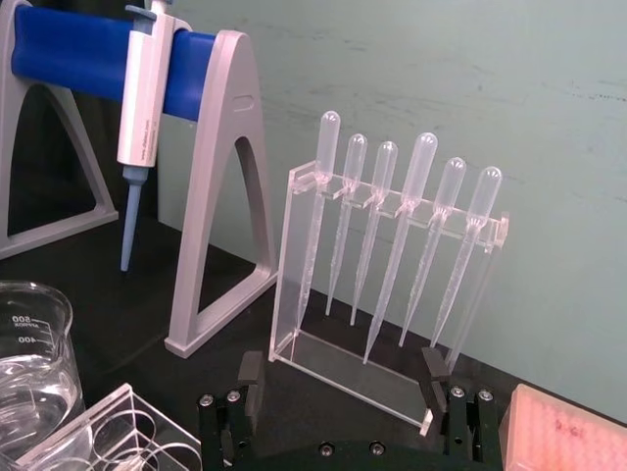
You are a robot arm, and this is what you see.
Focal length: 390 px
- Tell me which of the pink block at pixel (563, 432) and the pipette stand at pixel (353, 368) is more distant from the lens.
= pipette stand
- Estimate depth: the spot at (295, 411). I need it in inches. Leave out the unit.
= 12.7
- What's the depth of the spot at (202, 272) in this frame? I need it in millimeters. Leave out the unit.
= 341
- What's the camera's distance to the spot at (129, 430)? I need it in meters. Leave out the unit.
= 0.268
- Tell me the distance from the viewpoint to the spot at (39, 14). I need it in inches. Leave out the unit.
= 14.9
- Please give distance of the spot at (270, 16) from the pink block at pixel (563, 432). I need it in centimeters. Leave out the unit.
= 73.2
